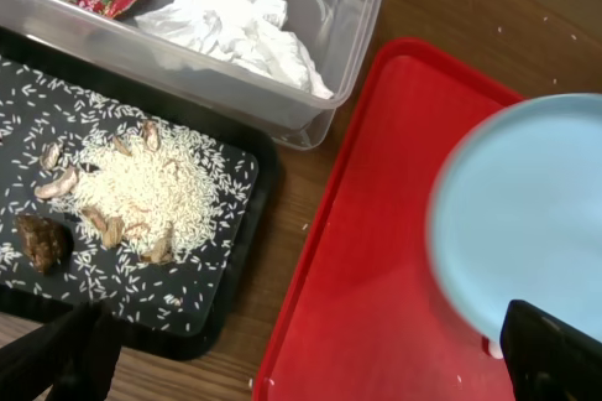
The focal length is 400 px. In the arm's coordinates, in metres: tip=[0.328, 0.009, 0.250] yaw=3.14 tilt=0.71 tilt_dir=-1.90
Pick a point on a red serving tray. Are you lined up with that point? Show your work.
Red serving tray: pixel (375, 343)
Where the gripper would land if lowered vertically: (228, 281)
Gap right in the image ~ 0.136 m
Gap up in the image ~ -0.056 m
Image right, in the arm's axes = (cos(yaw), sin(yaw)) = (cos(3.14), sin(3.14)) = (-1.000, 0.002)
Image up, in the arm's axes = (-sin(yaw), cos(yaw)) = (-0.002, -1.000)
Move = gap right * image right + gap up * image up = 0.136 * (-1.000, 0.002) + (-0.056) * (-0.002, -1.000) = (-0.136, 0.056) m
Target = tip + move = (0.328, 0.009) + (-0.136, 0.056) = (0.192, 0.065) m
Distance to move = sqrt((-0.136)**2 + 0.056**2) = 0.147 m
Lined up (within 0.02 m)? 0.147 >= 0.02, so no
